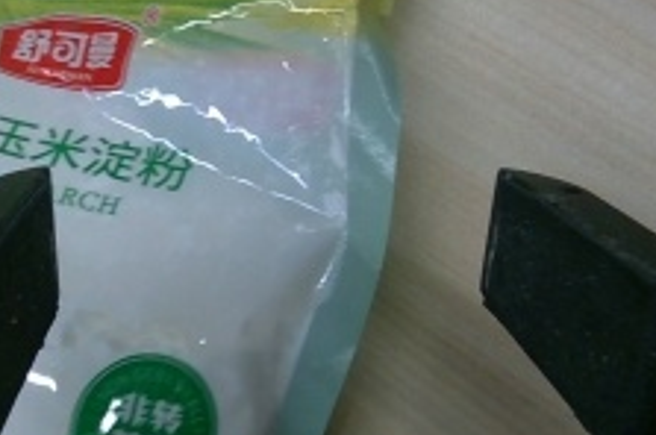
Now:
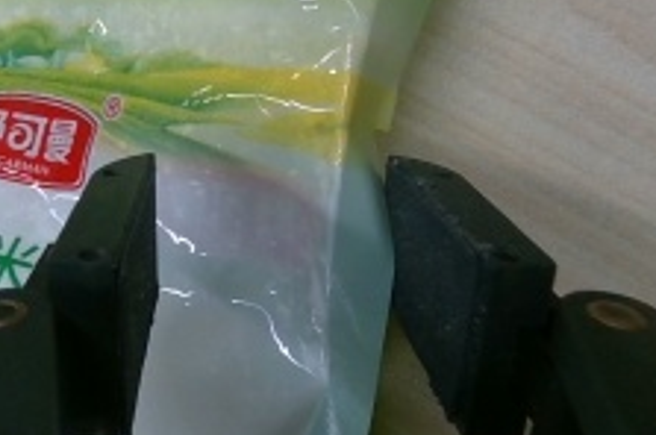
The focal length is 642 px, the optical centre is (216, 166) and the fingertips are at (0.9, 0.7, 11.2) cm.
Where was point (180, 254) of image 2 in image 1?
[214, 134]
